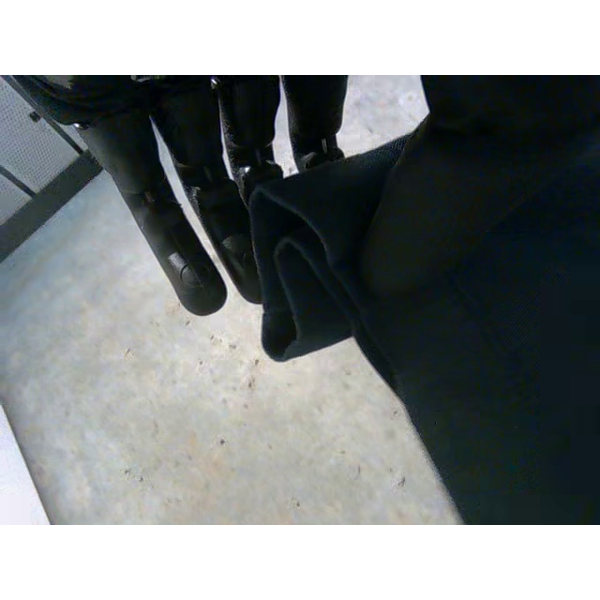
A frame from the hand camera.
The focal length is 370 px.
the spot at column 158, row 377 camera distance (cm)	71.2
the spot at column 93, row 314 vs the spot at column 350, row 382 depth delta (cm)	28.8
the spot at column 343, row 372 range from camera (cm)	59.1
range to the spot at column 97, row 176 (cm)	120.0
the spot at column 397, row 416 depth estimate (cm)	53.0
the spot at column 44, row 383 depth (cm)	80.8
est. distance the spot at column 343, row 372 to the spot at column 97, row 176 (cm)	109.3
